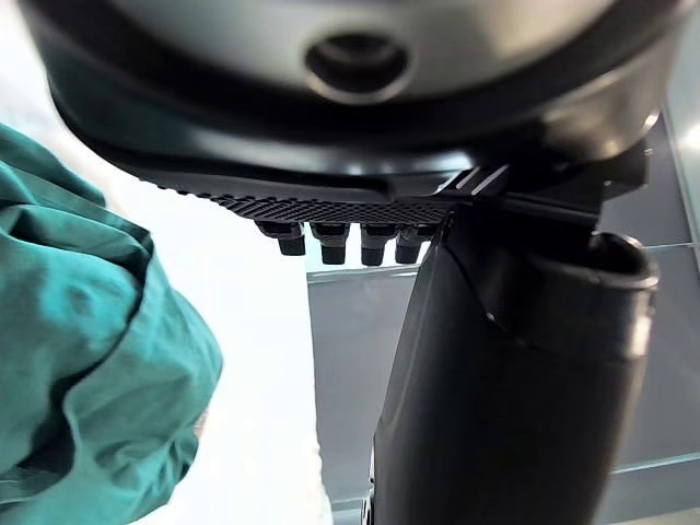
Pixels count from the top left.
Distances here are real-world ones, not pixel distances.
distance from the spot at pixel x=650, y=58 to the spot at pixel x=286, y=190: 5.6 cm.
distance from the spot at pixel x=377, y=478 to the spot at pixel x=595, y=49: 8.6 cm.
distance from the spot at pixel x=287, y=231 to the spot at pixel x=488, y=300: 9.4 cm.
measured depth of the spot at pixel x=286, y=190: 6.2 cm.
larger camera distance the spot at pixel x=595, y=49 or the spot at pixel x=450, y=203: The spot at pixel x=450, y=203.
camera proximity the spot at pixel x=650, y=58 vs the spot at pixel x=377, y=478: The spot at pixel x=650, y=58.
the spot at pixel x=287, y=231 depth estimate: 12.6 cm.
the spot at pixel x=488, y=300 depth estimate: 4.9 cm.
